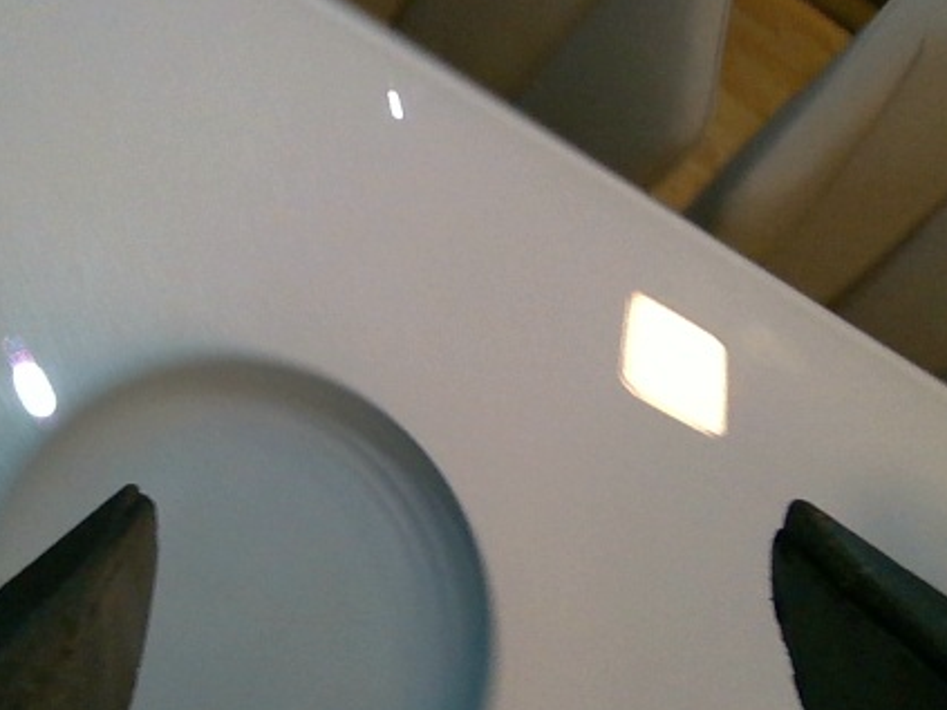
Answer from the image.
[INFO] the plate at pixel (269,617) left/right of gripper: left
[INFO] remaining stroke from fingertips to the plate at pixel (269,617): 163 mm
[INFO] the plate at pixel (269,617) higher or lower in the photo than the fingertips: lower
